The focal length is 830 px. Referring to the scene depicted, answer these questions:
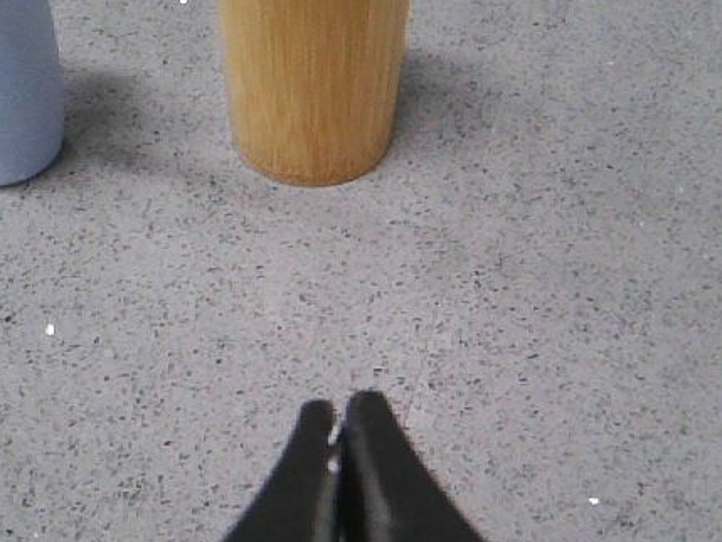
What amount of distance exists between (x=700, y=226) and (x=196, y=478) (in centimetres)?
25.2

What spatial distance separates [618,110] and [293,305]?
20.9 cm

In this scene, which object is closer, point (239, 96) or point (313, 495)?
point (313, 495)

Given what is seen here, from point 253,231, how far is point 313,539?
0.30m

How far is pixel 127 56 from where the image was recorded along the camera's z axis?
436 millimetres

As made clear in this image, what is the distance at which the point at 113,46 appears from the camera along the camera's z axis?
0.44 m

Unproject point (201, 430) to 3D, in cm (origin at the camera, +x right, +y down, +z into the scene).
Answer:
(-6.0, 5.9, 31.3)

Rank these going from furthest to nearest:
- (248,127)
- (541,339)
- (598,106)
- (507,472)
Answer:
(598,106)
(248,127)
(541,339)
(507,472)

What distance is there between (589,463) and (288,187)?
0.582ft

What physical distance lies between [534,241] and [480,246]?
25mm

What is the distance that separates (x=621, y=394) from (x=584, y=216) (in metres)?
0.09

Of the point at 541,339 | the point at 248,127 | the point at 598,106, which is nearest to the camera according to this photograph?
the point at 541,339

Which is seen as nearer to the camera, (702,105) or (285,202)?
(285,202)

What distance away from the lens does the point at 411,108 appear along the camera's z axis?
1.391ft

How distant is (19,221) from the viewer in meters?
0.37

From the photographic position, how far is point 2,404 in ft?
1.03

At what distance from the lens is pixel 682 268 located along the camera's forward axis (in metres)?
0.37

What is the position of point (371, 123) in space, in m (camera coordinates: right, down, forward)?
(0.004, -0.065, 0.364)

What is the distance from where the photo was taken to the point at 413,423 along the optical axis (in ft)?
1.05

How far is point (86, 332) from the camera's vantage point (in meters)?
0.34

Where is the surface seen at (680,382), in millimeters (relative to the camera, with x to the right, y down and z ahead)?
(127, 44, 338)

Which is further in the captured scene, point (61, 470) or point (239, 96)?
point (239, 96)

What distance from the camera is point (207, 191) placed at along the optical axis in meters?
0.38
